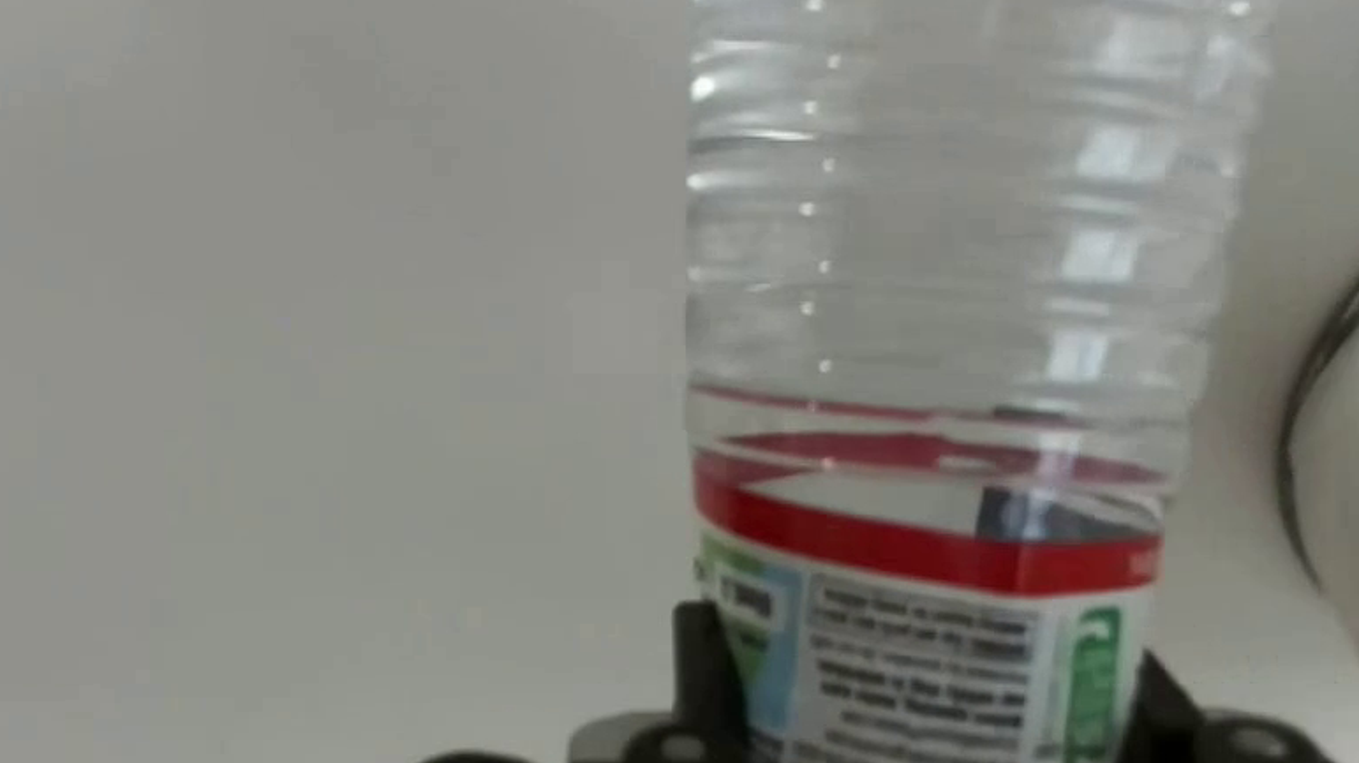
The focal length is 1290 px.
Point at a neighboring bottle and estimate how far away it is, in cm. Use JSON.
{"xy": [982, 67], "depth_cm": 12.3}
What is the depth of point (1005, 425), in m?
0.128
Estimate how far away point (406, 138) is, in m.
0.263
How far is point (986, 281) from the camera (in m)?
0.127
